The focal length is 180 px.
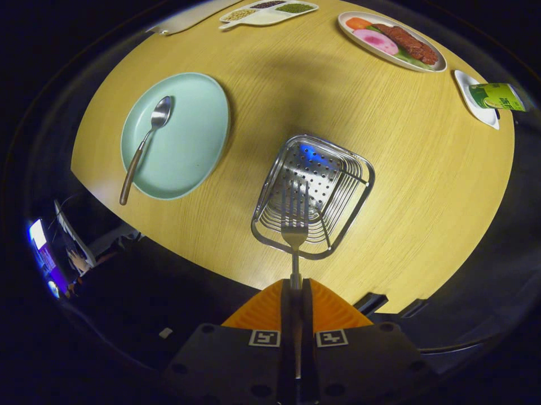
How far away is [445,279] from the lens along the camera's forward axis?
23.2 centimetres

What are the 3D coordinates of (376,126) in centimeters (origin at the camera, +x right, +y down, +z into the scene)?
(12.9, -11.4, 18.9)

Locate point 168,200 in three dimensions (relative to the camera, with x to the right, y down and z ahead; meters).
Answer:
(-0.171, -0.005, 0.274)

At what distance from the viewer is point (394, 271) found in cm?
24.5

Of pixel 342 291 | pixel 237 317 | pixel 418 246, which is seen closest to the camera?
pixel 237 317

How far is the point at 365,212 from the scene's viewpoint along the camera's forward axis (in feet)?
0.735

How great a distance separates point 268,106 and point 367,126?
130mm

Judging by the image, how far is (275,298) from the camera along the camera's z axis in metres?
0.106

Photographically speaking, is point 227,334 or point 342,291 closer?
point 227,334

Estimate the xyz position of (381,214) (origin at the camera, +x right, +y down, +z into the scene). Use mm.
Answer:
(151, 17, 221)

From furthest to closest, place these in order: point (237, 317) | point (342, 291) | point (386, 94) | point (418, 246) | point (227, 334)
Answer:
point (342, 291) > point (418, 246) > point (386, 94) > point (237, 317) > point (227, 334)

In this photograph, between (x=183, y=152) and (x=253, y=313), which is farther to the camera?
(x=183, y=152)

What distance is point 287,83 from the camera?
0.193m

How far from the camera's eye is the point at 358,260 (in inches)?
9.75

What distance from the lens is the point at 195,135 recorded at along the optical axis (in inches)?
8.94

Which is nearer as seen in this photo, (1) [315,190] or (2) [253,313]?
(2) [253,313]

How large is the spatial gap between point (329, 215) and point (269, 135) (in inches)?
5.58

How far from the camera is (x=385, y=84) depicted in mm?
165

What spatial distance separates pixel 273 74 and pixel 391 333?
30.7 centimetres

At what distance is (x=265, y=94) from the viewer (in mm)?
203

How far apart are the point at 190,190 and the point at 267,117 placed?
149mm

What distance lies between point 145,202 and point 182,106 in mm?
198

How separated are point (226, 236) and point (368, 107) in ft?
0.953
